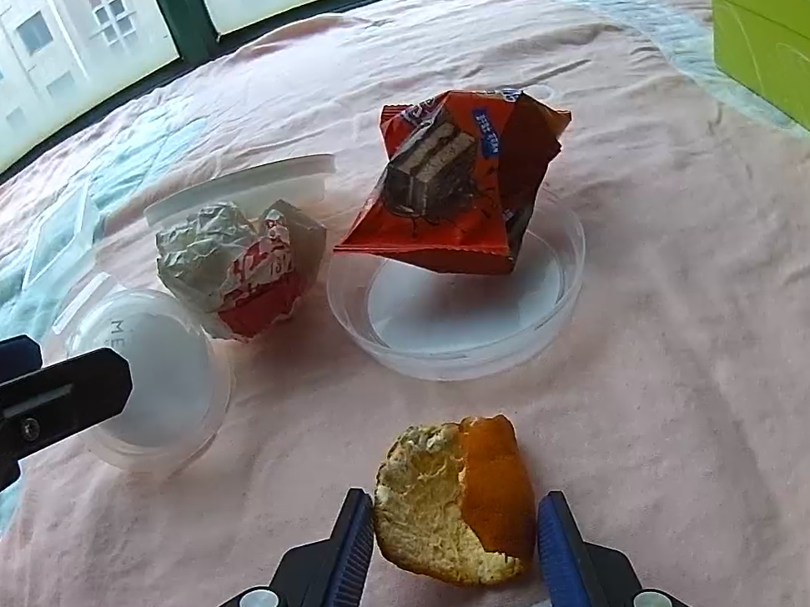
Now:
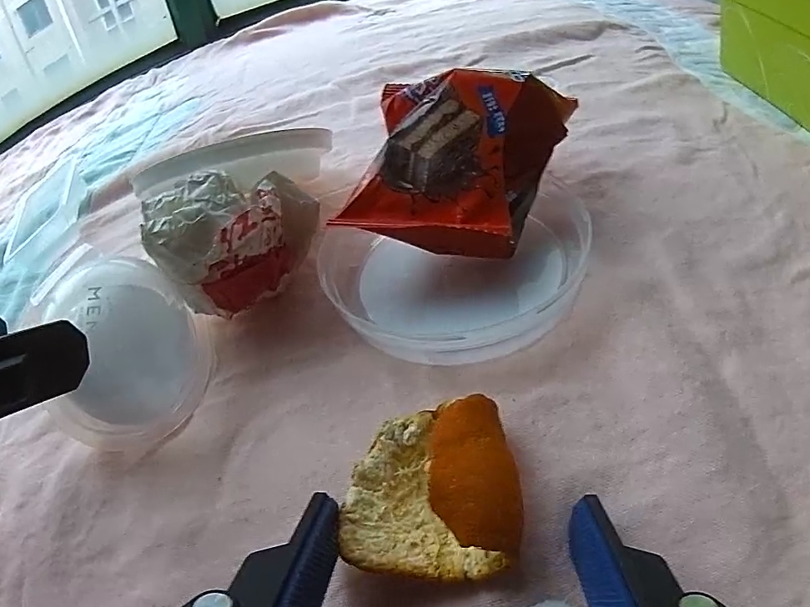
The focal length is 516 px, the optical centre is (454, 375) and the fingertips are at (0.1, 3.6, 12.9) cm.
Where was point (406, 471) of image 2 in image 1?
[423, 477]
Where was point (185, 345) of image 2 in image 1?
[205, 369]
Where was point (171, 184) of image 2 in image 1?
[183, 216]
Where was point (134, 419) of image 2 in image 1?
[161, 441]
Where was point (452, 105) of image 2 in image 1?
[448, 128]
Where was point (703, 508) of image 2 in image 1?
[698, 509]
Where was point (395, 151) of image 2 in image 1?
[395, 176]
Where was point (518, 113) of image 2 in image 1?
[511, 134]
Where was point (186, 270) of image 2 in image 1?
[202, 300]
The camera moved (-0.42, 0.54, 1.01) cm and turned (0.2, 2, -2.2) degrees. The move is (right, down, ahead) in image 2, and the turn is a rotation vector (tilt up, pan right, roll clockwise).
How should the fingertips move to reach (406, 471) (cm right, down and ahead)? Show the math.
Match in image 1: (423, 477)
Lens distortion: too large to triangulate
Depth ≈ 12.0 cm
Right of the camera = (x − centre x) × depth ÷ focal length = (406 − 454) × 12.0 ÷ 516 = -1.1 cm
Down from the camera = (y − centre y) × depth ÷ focal length = (471 − 375) × 12.0 ÷ 516 = 2.2 cm
From the fingertips = (right, down, depth) − fingertips = (-1.1, 2.2, 12.0) − (0.1, 3.6, 12.9) = (-1.2, -1.4, -0.9) cm
Would closing now pinch that exact spot? maybe
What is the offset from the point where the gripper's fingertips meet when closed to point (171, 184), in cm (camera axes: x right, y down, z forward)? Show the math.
Match in image 1: (183, 216)
Lens distortion: too large to triangulate
Depth ≈ 15.8 cm
Right of the camera ≈ -10.3 cm
Down from the camera ≈ -7.0 cm
From the fingertips = (right, down, depth) − fingertips = (-10.3, -7.0, 15.8) − (0.1, 3.6, 12.9) = (-10.4, -10.6, 2.9) cm
Would closing now pinch that exact spot? no
